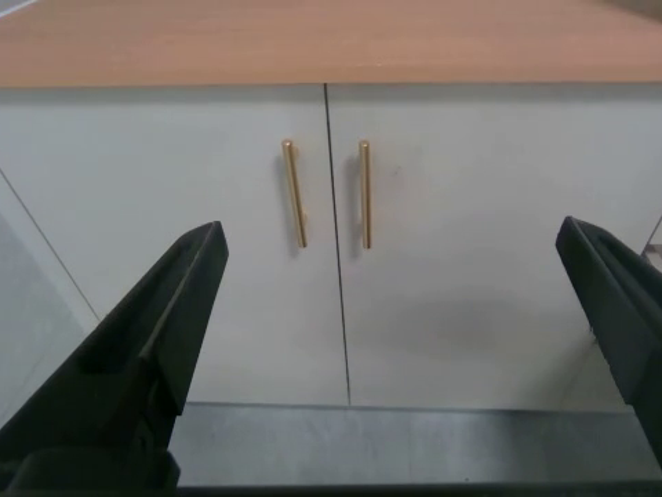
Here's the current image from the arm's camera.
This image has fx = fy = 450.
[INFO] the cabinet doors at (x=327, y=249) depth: 61.1 cm
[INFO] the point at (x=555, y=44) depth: 45.4 cm
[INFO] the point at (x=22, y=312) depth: 65.4 cm
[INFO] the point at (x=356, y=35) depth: 49.6 cm
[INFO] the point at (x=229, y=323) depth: 74.1 cm
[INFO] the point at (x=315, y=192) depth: 54.5 cm
